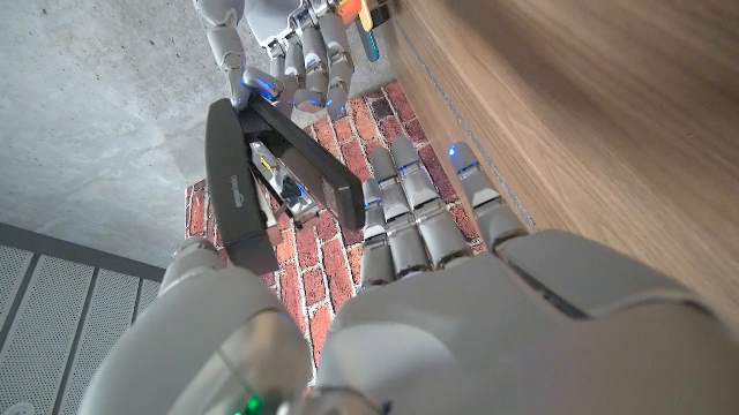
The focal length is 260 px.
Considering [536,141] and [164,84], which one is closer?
[536,141]

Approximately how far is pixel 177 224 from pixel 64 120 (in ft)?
1.801

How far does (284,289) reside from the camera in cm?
68.7

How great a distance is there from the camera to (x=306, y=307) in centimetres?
64.5

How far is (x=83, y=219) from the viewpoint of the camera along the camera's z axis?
1066 millimetres

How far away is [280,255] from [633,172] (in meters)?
0.721

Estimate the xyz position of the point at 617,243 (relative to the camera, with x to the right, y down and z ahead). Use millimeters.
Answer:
(186, 20, 189)

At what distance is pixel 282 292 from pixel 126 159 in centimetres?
75.7

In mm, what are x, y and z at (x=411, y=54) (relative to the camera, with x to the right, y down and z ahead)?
(102, -313, 549)

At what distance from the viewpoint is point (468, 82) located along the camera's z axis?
0.332 metres

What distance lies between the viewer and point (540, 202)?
10.63 inches

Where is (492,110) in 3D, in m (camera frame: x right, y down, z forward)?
(0.148, -0.111, 0.297)

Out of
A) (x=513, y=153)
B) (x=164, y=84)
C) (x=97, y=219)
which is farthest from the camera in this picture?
(x=97, y=219)

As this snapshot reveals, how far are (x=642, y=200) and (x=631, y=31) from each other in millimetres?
89

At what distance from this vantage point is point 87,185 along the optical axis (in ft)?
3.110

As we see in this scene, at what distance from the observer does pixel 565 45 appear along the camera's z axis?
0.169m

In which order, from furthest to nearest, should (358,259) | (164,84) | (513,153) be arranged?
(164,84) → (358,259) → (513,153)

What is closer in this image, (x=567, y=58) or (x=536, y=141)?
(x=567, y=58)

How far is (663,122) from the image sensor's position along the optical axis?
130 millimetres

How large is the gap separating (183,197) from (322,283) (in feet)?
2.764

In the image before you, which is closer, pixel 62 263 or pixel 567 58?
pixel 567 58

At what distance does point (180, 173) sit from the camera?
1008 mm

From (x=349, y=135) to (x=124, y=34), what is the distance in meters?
0.616
